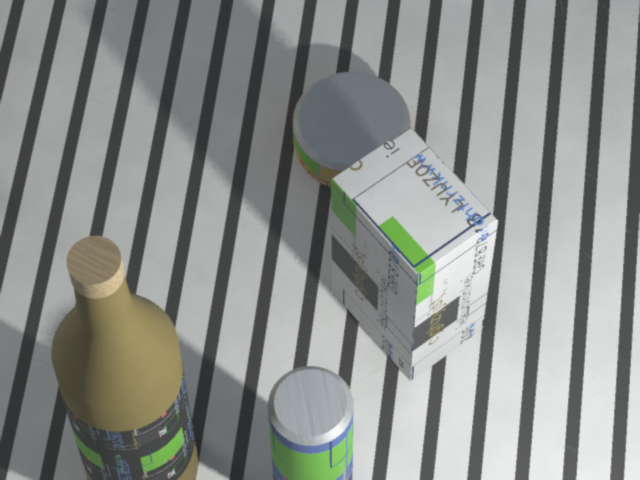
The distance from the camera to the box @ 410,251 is 124 cm.
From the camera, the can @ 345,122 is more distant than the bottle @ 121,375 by 28 cm.
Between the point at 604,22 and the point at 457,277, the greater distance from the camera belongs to the point at 604,22.
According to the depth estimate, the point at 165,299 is 141 cm from the camera.
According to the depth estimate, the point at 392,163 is 127 cm from the camera.
